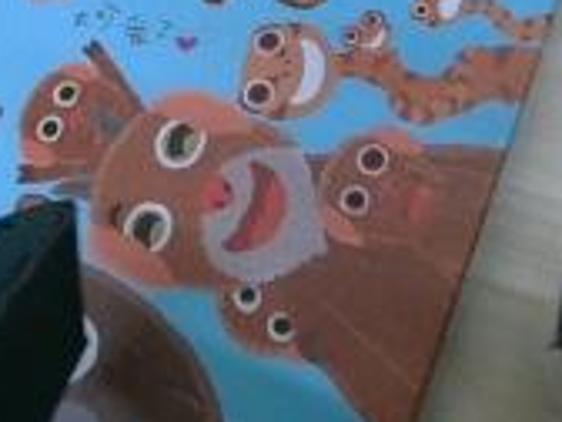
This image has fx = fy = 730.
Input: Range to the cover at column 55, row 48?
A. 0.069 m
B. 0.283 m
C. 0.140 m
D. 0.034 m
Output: C
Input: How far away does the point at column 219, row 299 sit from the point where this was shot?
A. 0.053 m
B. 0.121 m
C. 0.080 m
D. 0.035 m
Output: B
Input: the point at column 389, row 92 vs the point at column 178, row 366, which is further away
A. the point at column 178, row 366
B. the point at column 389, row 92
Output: B
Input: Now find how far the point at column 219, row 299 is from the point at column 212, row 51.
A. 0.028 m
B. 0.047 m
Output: B
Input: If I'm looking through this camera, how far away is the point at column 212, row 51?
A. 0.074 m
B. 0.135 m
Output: B
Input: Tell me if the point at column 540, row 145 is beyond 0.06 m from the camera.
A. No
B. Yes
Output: B
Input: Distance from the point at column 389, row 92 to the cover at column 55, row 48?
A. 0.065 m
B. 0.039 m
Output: A
